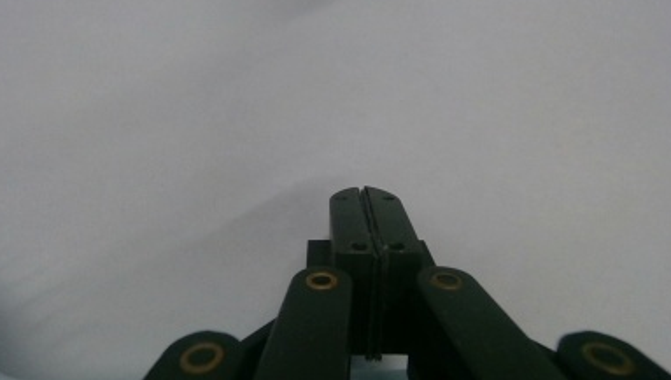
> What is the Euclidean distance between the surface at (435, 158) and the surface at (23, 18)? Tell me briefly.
~15.8 cm
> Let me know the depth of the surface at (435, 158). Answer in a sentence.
I'd say 13.4 cm.
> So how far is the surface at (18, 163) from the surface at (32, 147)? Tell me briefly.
Straight line: 0.6 cm.
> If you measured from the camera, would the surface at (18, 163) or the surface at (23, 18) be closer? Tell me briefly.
the surface at (18, 163)
